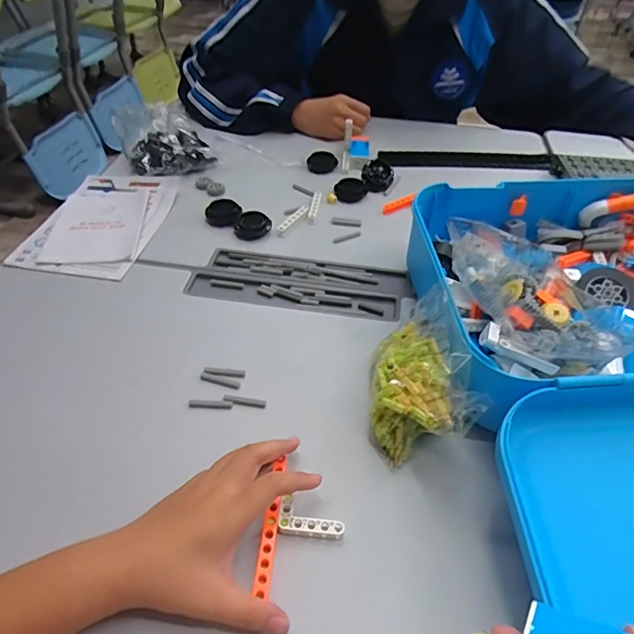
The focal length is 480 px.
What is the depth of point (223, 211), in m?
0.636
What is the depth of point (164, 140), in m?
0.722
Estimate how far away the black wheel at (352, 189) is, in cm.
69.9
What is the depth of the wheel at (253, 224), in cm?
63.4
